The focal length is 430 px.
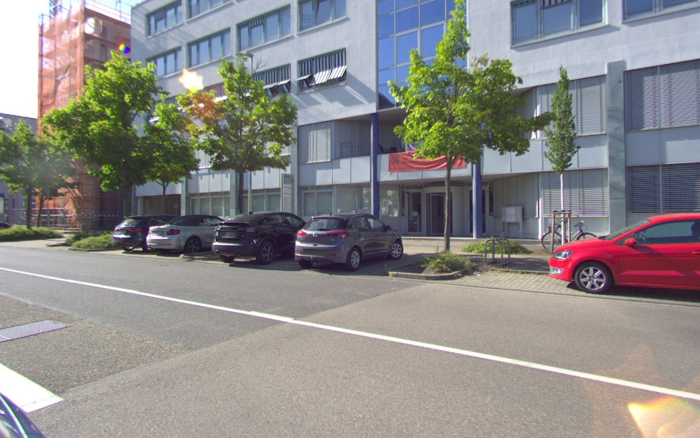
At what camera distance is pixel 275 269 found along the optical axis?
11.7 metres

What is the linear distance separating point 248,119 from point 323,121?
370 inches

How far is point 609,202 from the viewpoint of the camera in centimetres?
1632

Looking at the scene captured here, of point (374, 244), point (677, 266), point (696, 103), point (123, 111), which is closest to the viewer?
point (677, 266)

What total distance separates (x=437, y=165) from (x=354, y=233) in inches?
411

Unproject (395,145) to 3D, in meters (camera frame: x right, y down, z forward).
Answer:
(2.62, -4.08, 24.21)

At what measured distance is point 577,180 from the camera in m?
16.9

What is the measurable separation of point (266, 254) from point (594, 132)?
13213 mm

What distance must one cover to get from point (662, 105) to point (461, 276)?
11464mm

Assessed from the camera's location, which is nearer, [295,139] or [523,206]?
[295,139]

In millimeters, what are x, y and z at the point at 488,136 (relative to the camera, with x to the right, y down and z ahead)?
(3379, -1940, 10313)

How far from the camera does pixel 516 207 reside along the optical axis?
62.3ft

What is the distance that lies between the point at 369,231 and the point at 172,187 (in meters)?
24.7

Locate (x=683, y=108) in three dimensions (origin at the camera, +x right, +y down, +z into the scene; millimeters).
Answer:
(11721, -3777, 14852)

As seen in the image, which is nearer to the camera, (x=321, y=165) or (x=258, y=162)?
(x=258, y=162)

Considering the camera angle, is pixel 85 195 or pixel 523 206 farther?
pixel 85 195

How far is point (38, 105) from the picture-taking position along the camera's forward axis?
42.5 m

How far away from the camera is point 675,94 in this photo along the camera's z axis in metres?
15.0

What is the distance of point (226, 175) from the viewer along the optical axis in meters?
28.6

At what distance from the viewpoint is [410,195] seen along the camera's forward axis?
2559 centimetres

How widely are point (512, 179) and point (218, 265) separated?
1378 cm

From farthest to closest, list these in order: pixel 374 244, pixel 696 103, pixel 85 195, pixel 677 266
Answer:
1. pixel 85 195
2. pixel 696 103
3. pixel 374 244
4. pixel 677 266

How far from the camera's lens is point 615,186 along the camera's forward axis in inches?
630
